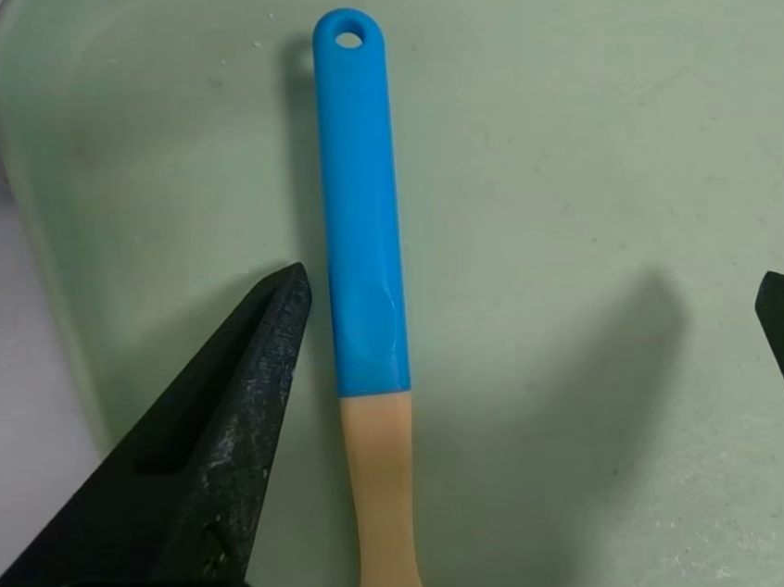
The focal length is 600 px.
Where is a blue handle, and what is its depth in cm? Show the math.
Position in the image: (351, 68)
Edge pixels: (324, 204), (396, 199)
Span in the image = √((396 - 324)² + (204 - 199)²) = 72 px
True span ≈ 1.4 cm
Depth = focal length · true span / span in the image = 600 · 1.4 / 72 = 11.7 cm
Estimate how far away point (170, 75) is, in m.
0.128
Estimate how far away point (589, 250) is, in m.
0.143
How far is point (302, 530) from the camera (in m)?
0.124
